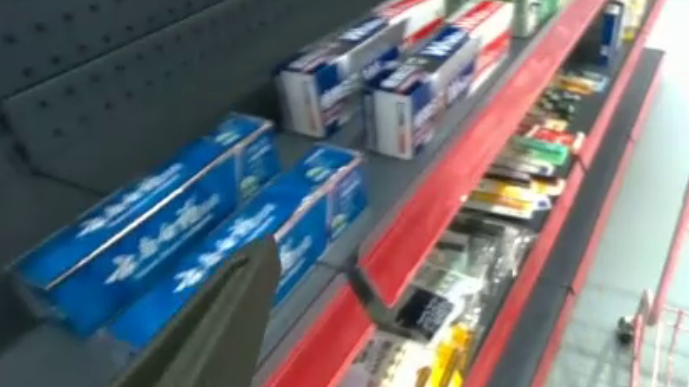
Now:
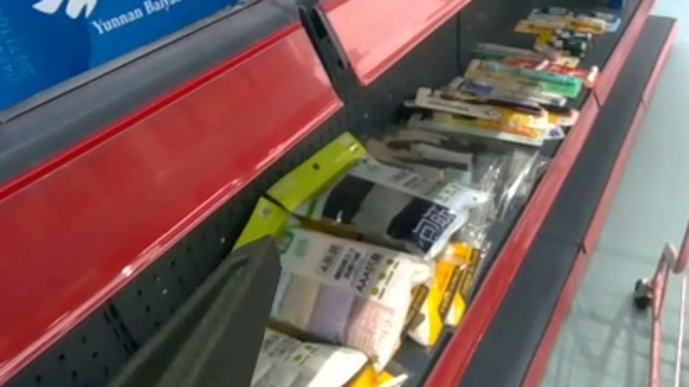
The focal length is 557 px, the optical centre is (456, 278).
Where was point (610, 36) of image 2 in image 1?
[597, 96]
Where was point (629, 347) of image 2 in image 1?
[612, 381]
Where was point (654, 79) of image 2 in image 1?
[643, 115]
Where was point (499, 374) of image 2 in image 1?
out of view
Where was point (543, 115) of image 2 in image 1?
[532, 186]
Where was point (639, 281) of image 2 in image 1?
[622, 319]
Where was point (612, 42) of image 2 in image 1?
[598, 105]
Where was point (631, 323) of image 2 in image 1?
[614, 358]
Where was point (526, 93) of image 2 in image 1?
[518, 160]
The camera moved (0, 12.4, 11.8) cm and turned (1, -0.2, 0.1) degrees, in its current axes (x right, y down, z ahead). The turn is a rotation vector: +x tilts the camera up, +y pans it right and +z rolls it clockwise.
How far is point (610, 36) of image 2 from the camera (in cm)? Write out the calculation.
Match in image 1: (597, 96)
Lens distortion: small
Without the rotation = (597, 96) rotated by (-1, 0.2, -0.1) degrees = (598, 106)
Disparity in y = 106 - 36 = 70 px
Pixels from centre = 106 - 278 = -172 px
Depth = (focal length * move down - pixels from centre * move ahead) / disparity = (557 * 12.4 - (-172) * 11.8) / 70 = (6906.8 - (-2029.6)) / 70 = 8936.4 / 70 = 127.7 cm
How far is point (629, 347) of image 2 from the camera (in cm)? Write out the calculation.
Match in image 1: (612, 381)
Lens distortion: small
Without the rotation = (612, 381) rotated by (-1, 0.2, -0.1) degrees = (615, 391)
Disparity in y = 391 - 347 = 44 px
Pixels from centre = 391 - 278 = 113 px
Depth = (focal length * move down - pixels from centre * move ahead) / disparity = (557 * 12.4 - 113 * 11.8) / 44 = (6906.8 - 1333.4) / 44 = 5573.4 / 44 = 126.7 cm
